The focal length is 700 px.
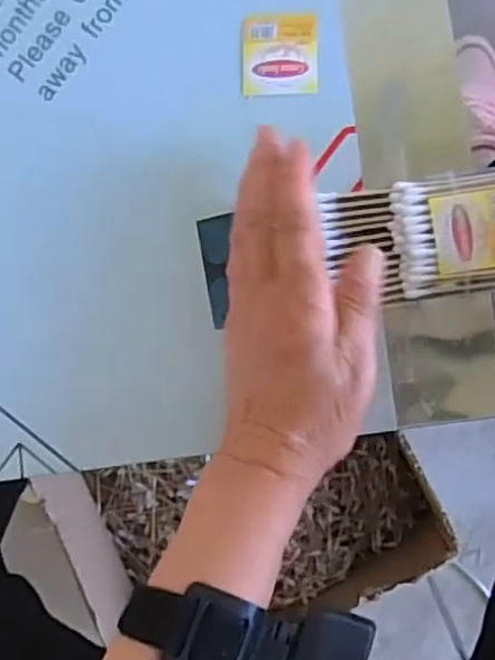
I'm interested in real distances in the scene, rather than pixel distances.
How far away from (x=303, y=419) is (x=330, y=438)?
1.5 cm

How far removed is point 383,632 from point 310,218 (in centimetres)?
63.8

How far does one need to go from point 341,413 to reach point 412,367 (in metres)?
0.075

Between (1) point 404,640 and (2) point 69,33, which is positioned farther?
(1) point 404,640

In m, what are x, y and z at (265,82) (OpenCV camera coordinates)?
(0.010, -0.132, 0.371)

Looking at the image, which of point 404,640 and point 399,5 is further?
point 404,640

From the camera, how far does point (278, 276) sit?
31.3 cm

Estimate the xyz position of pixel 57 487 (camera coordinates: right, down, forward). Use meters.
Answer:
(-0.195, 0.162, 0.725)

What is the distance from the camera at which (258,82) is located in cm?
37.1

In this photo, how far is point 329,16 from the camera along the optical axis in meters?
0.368

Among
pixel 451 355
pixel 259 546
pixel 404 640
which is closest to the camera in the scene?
pixel 259 546

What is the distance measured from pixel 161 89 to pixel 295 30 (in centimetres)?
7.9

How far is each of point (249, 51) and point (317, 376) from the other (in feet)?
0.609

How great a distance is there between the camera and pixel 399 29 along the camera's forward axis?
1.186 feet

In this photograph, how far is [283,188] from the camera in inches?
12.62

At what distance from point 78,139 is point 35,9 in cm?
7.4

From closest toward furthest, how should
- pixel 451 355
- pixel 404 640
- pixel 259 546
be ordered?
pixel 259 546 < pixel 451 355 < pixel 404 640

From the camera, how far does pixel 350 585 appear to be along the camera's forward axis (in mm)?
714

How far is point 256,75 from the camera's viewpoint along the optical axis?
1.217ft

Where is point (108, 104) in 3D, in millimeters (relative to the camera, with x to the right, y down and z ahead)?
(-76, -123, 383)

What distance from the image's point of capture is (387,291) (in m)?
0.358

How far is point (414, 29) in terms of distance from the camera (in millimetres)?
361
